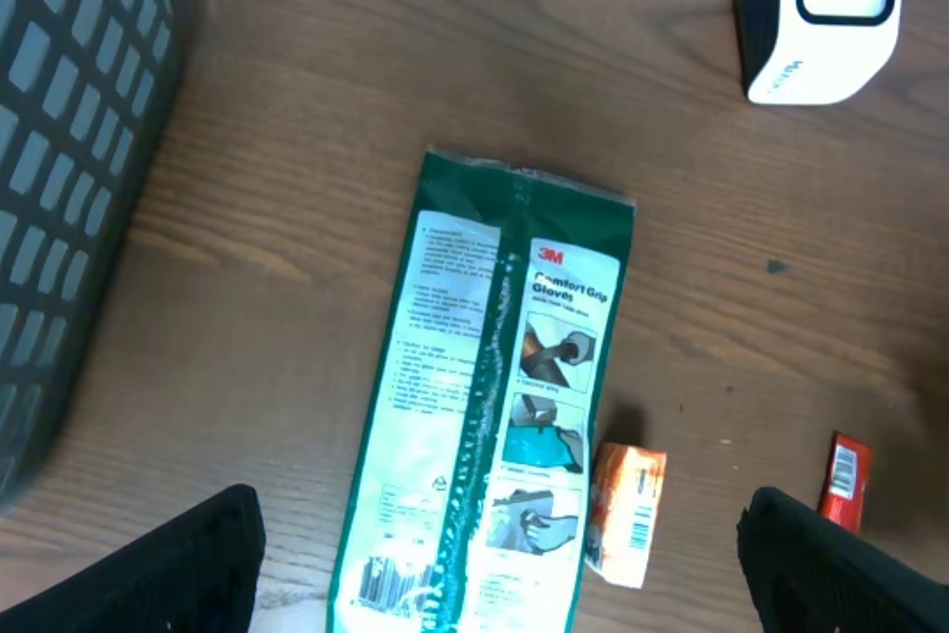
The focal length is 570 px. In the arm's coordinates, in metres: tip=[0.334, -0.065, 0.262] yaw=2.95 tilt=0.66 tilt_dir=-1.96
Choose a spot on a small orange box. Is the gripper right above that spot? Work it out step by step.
Small orange box: pixel (628, 482)
Spot straight below the gripper: (432, 453)
Gap right in the image ≈ 0.109 m
Gap up in the image ≈ -0.016 m
Image right, in the arm's axes = (cos(yaw), sin(yaw)) = (cos(2.95), sin(2.95)) = (-0.982, 0.190)
Image up, in the arm's axes = (-sin(yaw), cos(yaw)) = (-0.190, -0.982)
Move = gap right × image right + gap up × image up = 0.109 × (-0.982, 0.190) + (-0.016) × (-0.190, -0.982) = (-0.104, 0.036) m
New position = tip + move = (0.334, -0.065) + (-0.104, 0.036) = (0.230, -0.029) m
Distance to move = √((-0.104)² + 0.036²) = 0.110 m
Lined up (within 0.02 m)? 0.110 ≥ 0.02, so no
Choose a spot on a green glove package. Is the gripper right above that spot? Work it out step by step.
Green glove package: pixel (461, 551)
Spot straight below the gripper: (432, 453)
Gap right in the image ≈ 0.017 m
Gap up in the image ≈ -0.052 m
Image right, in the arm's axes = (cos(yaw), sin(yaw)) = (cos(2.95), sin(2.95)) = (-0.982, 0.190)
Image up, in the arm's axes = (-sin(yaw), cos(yaw)) = (-0.190, -0.982)
Move = gap right × image right + gap up × image up = 0.017 × (-0.982, 0.190) + (-0.052) × (-0.190, -0.982) = (-0.007, 0.054) m
New position = tip + move = (0.334, -0.065) + (-0.007, 0.054) = (0.327, -0.011) m
Distance to move = √((-0.007)² + 0.054²) = 0.054 m
Lined up (within 0.02 m)? 0.054 ≥ 0.02, so no
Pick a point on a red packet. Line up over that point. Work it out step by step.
Red packet: pixel (851, 456)
Spot straight below the gripper: (432, 453)
Gap right in the image ≈ 0.291 m
Gap up in the image ≈ -0.004 m
Image right, in the arm's axes = (cos(yaw), sin(yaw)) = (cos(2.95), sin(2.95)) = (-0.982, 0.190)
Image up, in the arm's axes = (-sin(yaw), cos(yaw)) = (-0.190, -0.982)
Move = gap right × image right + gap up × image up = 0.291 × (-0.982, 0.190) + (-0.004) × (-0.190, -0.982) = (-0.285, 0.059) m
New position = tip + move = (0.334, -0.065) + (-0.285, 0.059) = (0.049, -0.006) m
Distance to move = √((-0.285)² + 0.059²) = 0.291 m
Lined up already (within 0.02 m)? 0.291 ≥ 0.02, so no
